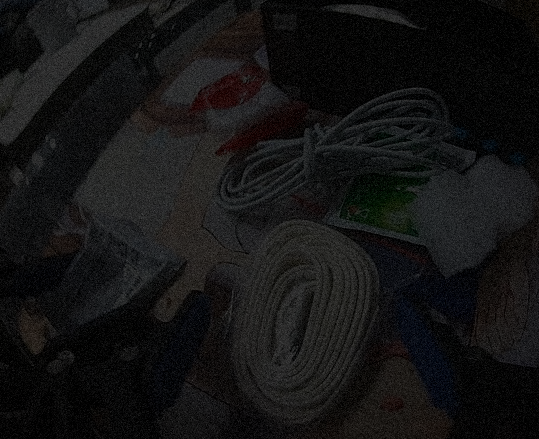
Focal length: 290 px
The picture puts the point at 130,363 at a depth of 3 inches.
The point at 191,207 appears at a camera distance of 6 inches.
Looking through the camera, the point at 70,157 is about 9 inches away.
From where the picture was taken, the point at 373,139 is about 5 inches away.
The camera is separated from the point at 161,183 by 7 inches.
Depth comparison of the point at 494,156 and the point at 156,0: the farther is the point at 156,0.
